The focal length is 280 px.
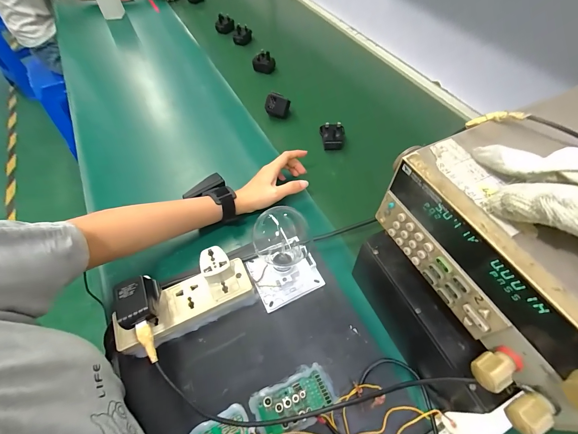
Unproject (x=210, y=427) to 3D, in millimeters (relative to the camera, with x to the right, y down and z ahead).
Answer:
(-86, 230, 311)

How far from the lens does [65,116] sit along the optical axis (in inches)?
49.72

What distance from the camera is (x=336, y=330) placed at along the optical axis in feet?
1.199

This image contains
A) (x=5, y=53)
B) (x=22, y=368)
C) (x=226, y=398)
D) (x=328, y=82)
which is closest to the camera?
(x=22, y=368)

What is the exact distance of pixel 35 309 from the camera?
0.279 metres

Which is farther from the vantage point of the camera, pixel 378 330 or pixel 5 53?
pixel 5 53

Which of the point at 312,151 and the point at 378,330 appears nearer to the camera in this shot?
the point at 378,330

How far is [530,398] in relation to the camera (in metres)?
0.196

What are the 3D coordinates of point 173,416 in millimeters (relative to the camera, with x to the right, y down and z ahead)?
(-132, 229, 326)

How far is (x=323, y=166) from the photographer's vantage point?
3.697 feet

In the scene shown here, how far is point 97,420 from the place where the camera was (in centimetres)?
23.3

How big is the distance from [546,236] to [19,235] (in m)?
0.426

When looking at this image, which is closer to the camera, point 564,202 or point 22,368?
point 564,202

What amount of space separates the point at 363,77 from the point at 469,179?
754 millimetres

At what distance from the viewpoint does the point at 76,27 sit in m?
0.840

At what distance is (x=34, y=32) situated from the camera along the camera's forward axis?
3.461 ft

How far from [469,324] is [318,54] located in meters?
0.803

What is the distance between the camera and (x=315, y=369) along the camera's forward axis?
33.7 centimetres

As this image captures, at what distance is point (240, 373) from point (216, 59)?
834mm

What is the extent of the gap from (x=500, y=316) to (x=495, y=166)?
0.113 meters

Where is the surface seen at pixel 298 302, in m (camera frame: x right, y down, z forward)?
(0.013, 0.116, 0.386)

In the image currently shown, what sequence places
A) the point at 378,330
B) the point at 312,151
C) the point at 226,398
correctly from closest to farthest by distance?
the point at 226,398
the point at 378,330
the point at 312,151

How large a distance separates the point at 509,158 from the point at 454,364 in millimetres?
184
